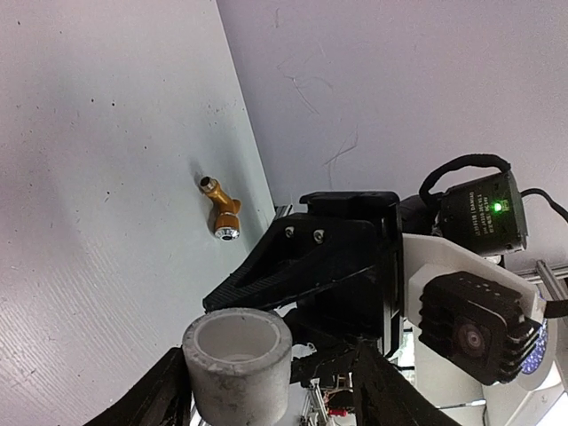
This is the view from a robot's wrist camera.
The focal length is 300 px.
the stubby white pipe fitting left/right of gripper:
left
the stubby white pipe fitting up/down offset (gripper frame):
up by 0.005 metres
